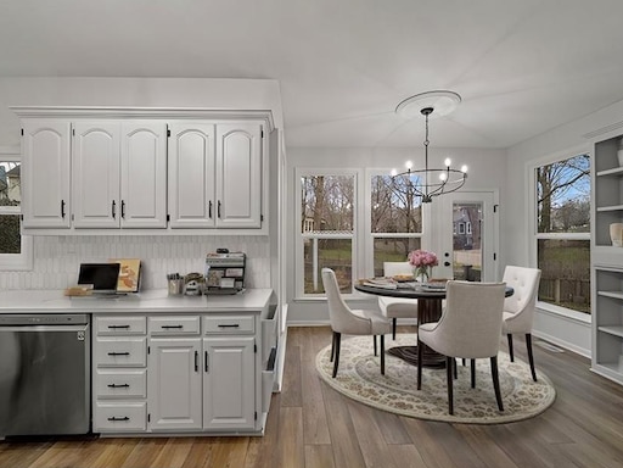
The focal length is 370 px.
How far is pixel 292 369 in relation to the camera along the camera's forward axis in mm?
3690

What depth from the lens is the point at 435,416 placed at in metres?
2.76

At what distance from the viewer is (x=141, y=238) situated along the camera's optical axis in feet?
10.3

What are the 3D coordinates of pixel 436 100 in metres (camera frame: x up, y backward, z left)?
(1.26, -3.54, -1.17)

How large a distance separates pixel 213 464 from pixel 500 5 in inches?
128

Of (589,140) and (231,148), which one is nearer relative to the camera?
(231,148)

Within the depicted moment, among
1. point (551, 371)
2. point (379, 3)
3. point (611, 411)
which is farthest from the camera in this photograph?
point (551, 371)

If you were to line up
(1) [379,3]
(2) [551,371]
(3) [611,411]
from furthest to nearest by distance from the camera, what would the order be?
(2) [551,371] > (3) [611,411] > (1) [379,3]

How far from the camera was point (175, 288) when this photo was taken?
2.97 meters

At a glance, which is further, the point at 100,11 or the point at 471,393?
the point at 471,393

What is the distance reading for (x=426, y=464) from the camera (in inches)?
87.0

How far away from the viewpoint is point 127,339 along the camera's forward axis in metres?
2.44

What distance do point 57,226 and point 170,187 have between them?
93 cm

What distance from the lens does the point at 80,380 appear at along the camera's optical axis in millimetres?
2411

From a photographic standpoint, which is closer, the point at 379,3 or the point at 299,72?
the point at 379,3

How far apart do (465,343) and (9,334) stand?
10.5 feet

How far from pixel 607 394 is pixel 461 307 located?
1.69m

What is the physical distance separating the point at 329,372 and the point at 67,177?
2.85m

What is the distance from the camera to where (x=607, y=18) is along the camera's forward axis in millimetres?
2426

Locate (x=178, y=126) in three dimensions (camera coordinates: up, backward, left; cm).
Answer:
(85, -290, 106)

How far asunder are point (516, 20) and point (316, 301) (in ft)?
13.4

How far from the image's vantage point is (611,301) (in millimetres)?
3783

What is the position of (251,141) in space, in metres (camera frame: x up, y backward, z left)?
(0.73, -2.93, 0.48)
